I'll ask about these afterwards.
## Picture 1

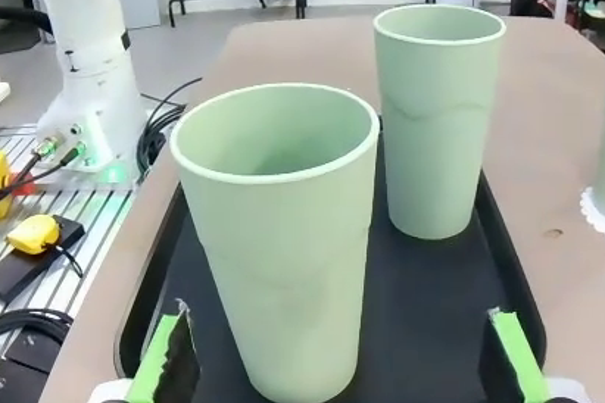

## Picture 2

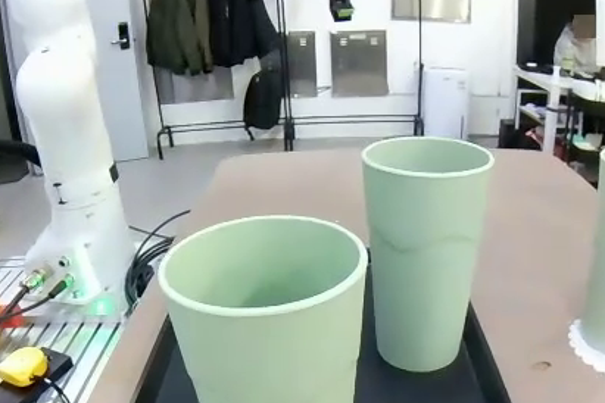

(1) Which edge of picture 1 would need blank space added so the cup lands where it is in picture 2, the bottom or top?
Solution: Top.
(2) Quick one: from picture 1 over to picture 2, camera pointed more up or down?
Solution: Up.
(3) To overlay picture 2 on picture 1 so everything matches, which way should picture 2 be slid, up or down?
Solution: Up.
